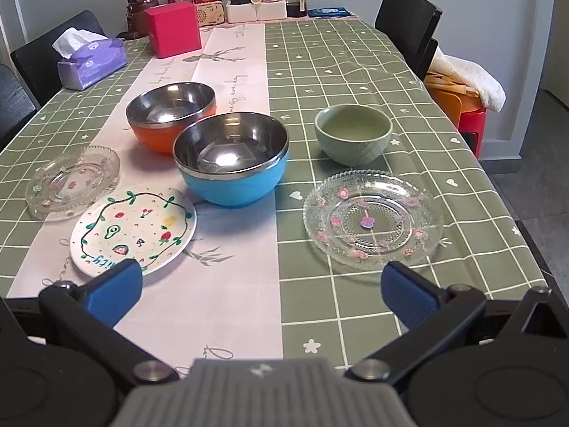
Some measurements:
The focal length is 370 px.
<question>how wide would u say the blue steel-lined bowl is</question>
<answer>Around 12.2 cm.</answer>
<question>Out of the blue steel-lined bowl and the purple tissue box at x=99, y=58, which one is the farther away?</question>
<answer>The purple tissue box.</answer>
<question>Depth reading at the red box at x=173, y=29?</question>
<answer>Around 86.5 cm.</answer>
